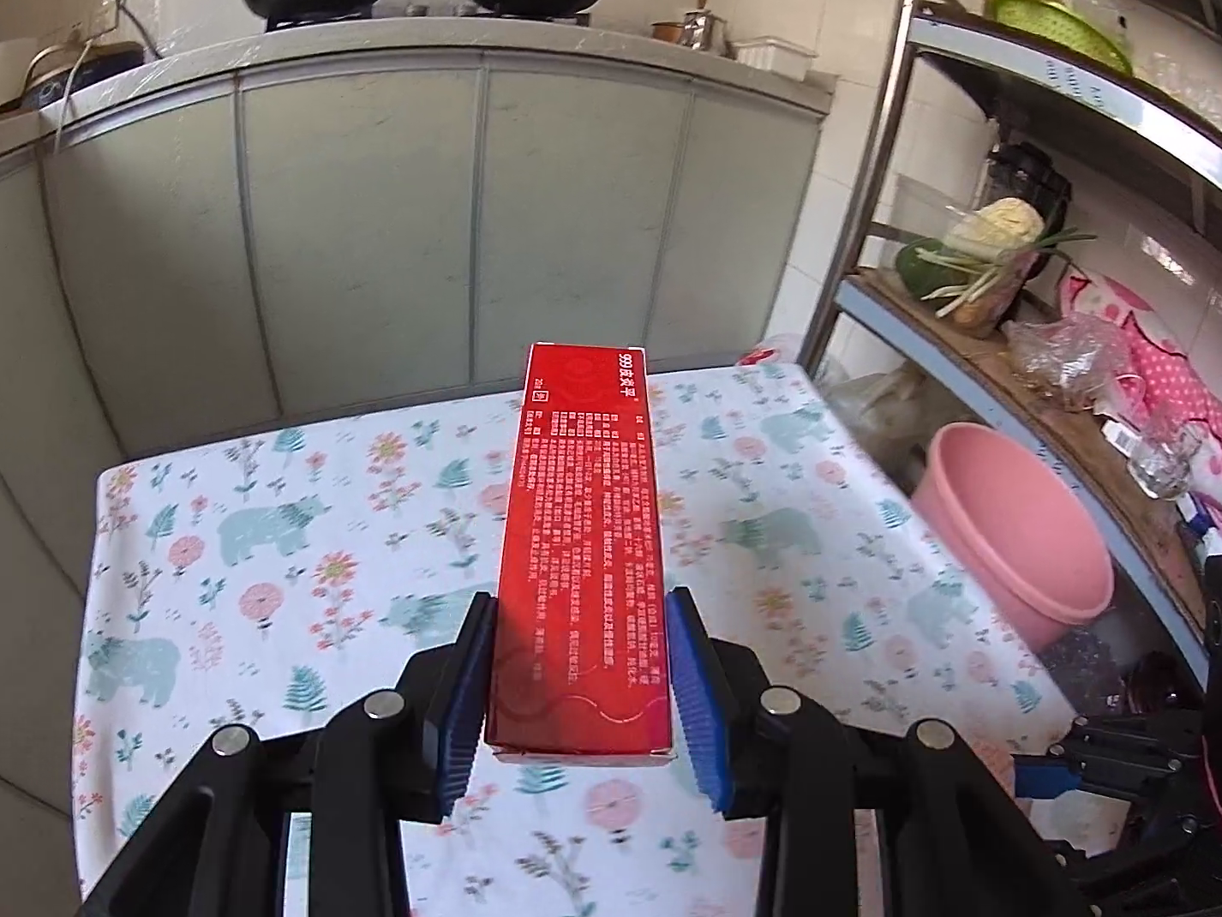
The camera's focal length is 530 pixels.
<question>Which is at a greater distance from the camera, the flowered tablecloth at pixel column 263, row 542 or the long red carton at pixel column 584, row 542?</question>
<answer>flowered tablecloth</answer>
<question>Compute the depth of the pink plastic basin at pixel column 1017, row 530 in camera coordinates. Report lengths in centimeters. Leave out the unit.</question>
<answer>41</answer>
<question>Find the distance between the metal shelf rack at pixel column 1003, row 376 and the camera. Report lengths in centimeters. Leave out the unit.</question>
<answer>45</answer>
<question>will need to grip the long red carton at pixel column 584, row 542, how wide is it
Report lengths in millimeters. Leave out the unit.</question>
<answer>40</answer>
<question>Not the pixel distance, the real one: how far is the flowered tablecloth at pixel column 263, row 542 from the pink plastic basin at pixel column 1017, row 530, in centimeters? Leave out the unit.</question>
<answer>65</answer>
